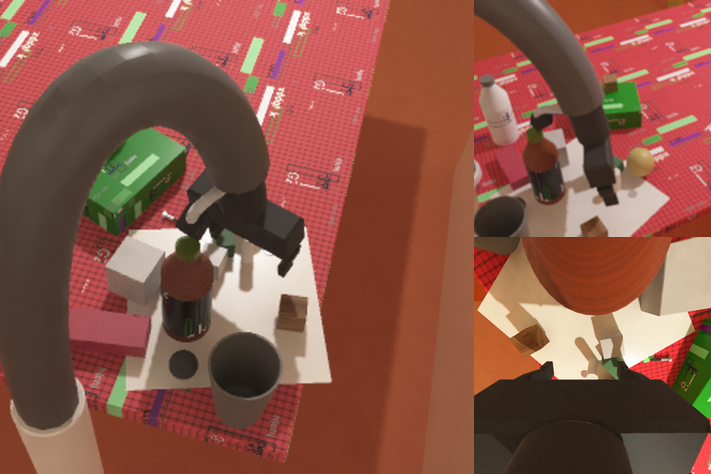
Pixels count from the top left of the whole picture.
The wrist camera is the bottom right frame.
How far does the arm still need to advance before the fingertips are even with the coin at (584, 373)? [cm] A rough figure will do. 5 cm
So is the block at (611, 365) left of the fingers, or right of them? Right
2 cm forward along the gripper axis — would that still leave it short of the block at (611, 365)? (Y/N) N
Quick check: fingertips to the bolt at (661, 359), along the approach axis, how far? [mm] 25 mm
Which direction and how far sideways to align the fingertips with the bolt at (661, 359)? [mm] Right: 140 mm
